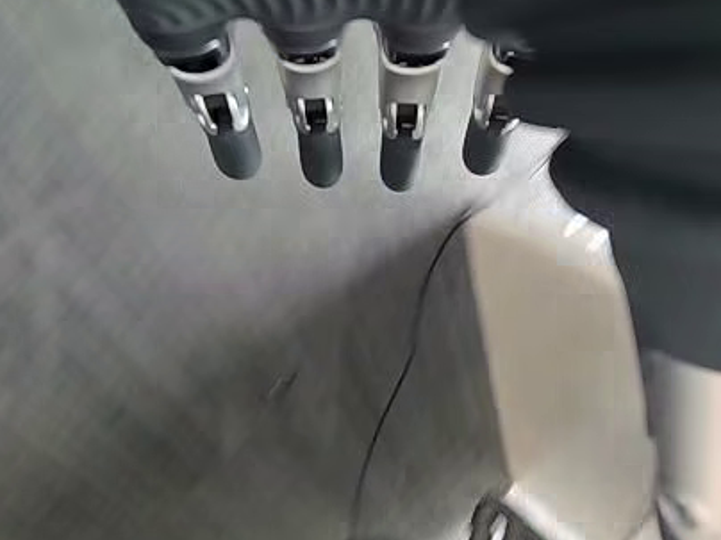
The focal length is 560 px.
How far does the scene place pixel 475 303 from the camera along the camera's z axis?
40.21 inches

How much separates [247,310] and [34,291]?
0.236m

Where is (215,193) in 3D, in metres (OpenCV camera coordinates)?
(-0.158, -0.083, 0.625)

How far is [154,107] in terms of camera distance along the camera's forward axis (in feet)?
1.793

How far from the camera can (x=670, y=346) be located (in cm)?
7.2

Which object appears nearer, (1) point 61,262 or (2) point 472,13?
(2) point 472,13

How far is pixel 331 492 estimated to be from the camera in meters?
1.040

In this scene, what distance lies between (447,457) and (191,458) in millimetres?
644

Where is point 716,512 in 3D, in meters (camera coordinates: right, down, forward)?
(0.052, 0.036, 0.077)

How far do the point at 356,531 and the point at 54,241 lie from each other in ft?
2.931

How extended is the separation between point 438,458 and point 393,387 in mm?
331

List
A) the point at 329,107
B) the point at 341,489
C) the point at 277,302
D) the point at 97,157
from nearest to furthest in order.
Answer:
the point at 329,107
the point at 97,157
the point at 277,302
the point at 341,489

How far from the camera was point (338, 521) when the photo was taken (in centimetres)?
110.2

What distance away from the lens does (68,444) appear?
0.671m

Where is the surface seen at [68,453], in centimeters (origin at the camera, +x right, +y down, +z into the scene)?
(-34.4, 21.9, 67.6)

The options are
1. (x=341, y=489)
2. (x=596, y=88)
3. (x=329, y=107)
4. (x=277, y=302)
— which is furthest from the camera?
(x=341, y=489)

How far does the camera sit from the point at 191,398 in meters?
0.743

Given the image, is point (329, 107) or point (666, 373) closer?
point (666, 373)

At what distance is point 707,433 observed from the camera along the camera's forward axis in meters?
0.074

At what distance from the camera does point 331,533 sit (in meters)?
1.111

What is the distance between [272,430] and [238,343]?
7.63 inches

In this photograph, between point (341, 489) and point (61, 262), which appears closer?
point (61, 262)

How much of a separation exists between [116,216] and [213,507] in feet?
1.683
